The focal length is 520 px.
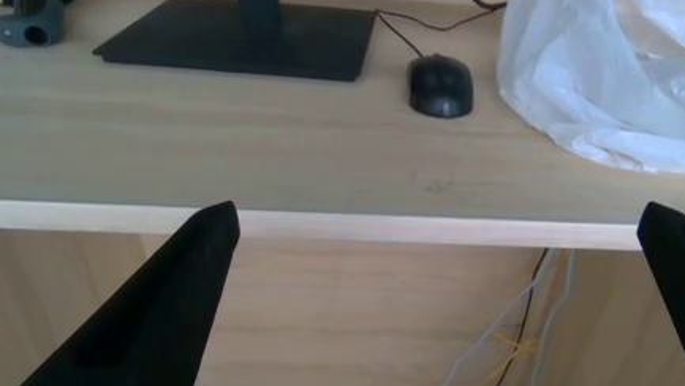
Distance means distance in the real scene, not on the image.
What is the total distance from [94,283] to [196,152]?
1.694ft

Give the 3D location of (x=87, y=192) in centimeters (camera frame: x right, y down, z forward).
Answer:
(-13.9, 0.1, 30.2)

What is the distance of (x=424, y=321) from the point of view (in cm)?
97.6

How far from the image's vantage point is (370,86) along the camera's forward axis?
44.6 cm

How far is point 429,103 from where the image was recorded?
398 millimetres

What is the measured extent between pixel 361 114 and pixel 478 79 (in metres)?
0.134

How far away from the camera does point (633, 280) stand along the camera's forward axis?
636 mm

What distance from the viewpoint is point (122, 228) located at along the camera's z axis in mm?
296

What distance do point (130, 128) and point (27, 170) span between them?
69mm

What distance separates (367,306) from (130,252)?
1.356ft

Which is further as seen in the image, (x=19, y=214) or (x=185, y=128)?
(x=185, y=128)

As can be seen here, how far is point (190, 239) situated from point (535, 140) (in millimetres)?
315

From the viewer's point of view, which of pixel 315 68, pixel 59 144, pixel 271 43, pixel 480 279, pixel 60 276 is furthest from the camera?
pixel 480 279

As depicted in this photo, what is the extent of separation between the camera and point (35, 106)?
39.6cm

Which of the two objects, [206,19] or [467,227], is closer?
[467,227]

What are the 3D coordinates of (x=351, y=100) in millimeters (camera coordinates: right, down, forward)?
(8, -72, 420)

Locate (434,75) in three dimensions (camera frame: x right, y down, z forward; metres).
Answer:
(0.072, -0.091, 0.406)

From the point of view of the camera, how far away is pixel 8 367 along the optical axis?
0.606 metres

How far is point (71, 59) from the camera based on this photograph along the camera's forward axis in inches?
18.77

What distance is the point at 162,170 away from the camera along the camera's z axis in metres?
0.324

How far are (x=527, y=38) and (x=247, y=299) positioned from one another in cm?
71.7

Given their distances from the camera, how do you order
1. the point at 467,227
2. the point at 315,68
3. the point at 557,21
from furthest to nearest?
the point at 315,68 > the point at 557,21 > the point at 467,227

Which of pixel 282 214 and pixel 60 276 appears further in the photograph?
pixel 60 276
